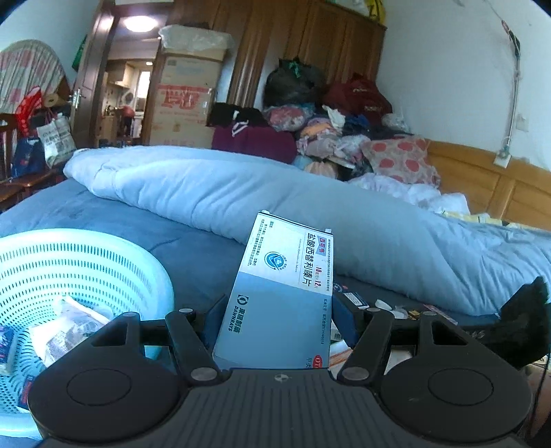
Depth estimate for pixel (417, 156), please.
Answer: Somewhere near 131.8 cm.
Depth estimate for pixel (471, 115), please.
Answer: Somewhere near 106.4 cm.
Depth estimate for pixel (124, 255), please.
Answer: Somewhere near 31.3 cm.
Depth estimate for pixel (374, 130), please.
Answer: Somewhere near 158.9 cm.
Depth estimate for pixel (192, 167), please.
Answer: Somewhere near 65.5 cm.
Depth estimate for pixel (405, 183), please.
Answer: Somewhere near 123.3 cm.
